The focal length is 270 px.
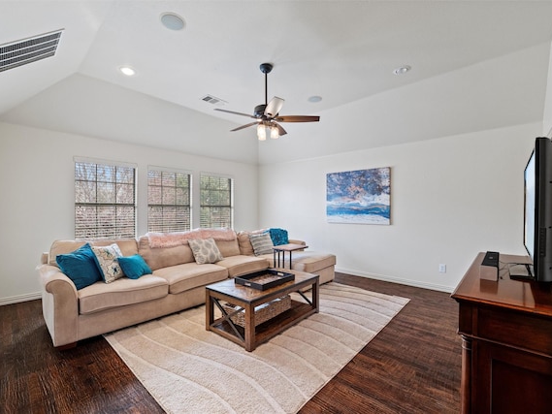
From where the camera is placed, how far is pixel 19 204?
365 centimetres

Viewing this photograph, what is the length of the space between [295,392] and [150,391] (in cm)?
101

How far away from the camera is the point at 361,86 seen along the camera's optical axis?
3.61 m

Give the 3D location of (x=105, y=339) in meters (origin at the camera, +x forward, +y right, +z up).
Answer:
(2.61, -1.66, -1.29)

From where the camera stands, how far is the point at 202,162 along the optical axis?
5684mm

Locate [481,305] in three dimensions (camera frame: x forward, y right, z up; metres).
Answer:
(1.11, 0.85, -0.41)

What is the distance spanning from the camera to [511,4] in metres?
2.15

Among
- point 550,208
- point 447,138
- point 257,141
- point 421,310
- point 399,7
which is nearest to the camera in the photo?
point 550,208

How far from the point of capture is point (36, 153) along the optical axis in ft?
12.4

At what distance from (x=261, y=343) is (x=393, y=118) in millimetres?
3679

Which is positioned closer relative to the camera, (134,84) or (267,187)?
(134,84)

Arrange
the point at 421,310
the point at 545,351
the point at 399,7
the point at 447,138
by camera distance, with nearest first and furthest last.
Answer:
the point at 545,351
the point at 399,7
the point at 421,310
the point at 447,138

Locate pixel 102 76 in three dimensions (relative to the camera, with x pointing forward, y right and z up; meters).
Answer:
(3.48, -2.25, 1.70)

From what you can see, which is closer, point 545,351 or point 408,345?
point 545,351

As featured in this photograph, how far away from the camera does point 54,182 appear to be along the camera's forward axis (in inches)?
154

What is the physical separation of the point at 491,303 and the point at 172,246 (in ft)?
12.1

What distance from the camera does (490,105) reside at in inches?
136

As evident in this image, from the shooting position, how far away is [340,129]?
4803 mm

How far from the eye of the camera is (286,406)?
5.72 feet

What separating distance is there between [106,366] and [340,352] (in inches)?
77.7

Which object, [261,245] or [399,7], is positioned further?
[261,245]

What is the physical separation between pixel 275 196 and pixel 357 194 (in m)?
2.16

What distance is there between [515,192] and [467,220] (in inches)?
26.4
